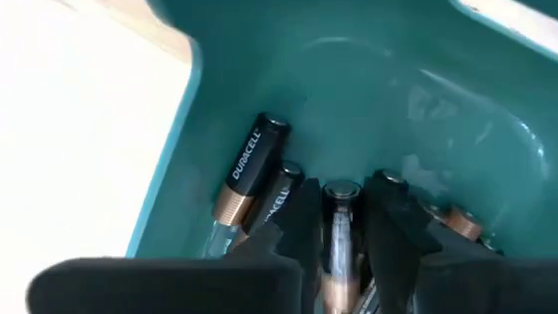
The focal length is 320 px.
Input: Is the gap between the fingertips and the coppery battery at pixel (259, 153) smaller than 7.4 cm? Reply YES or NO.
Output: YES
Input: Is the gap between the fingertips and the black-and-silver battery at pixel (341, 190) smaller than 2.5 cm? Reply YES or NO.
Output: YES
